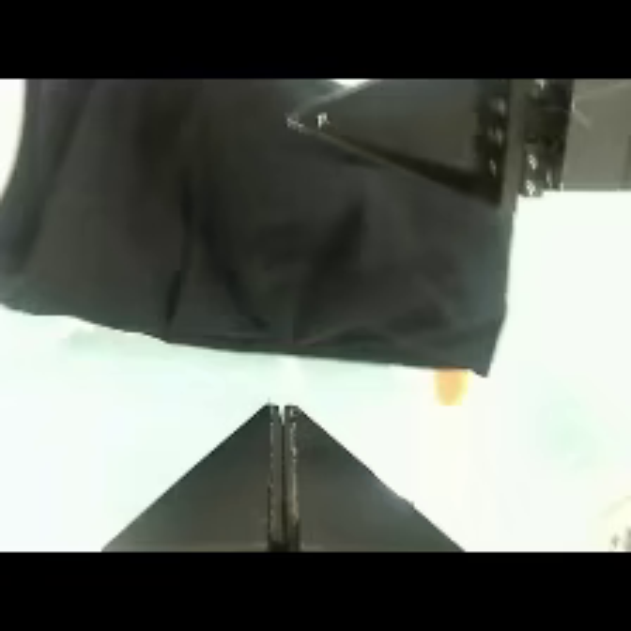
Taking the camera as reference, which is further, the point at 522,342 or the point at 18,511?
the point at 522,342

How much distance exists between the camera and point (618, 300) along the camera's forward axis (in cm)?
60.0

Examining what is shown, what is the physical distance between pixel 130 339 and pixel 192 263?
0.05 meters

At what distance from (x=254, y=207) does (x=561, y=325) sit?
305 millimetres

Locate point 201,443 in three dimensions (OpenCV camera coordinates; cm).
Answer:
(-5.0, 6.3, 36.6)

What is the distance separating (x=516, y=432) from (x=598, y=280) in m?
0.16

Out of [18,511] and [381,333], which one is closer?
[18,511]

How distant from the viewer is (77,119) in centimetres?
32.3

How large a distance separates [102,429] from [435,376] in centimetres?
23.6

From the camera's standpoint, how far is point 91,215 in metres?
0.33

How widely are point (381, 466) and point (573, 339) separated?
22.7 centimetres

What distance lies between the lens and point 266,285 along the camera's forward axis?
0.39 meters

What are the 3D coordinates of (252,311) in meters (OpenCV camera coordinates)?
(-0.024, -0.009, 0.381)

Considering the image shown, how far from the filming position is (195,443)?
1.193 feet

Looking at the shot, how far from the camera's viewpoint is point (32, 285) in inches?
12.33

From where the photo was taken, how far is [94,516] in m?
0.33

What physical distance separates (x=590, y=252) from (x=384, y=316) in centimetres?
24.5

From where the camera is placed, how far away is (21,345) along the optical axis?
0.31m

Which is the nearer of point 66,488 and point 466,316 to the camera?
point 66,488

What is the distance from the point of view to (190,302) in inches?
14.15

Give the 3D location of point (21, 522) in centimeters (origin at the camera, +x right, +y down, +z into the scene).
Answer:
(-12.6, 9.0, 31.2)
